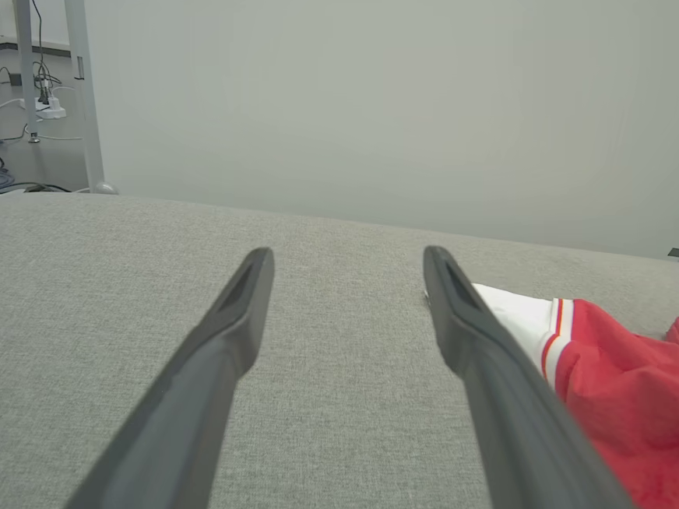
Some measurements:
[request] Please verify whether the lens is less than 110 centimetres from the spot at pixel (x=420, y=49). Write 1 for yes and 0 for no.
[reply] 1
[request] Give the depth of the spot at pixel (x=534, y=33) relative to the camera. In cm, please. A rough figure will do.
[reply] 55 centimetres
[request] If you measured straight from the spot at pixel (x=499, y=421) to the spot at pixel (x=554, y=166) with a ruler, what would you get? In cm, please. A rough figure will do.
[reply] 73 centimetres
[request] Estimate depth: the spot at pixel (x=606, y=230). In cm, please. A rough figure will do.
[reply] 75 centimetres
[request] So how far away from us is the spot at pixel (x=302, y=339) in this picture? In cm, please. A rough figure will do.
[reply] 28 centimetres
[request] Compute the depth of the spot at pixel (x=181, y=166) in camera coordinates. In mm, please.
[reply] 648 millimetres
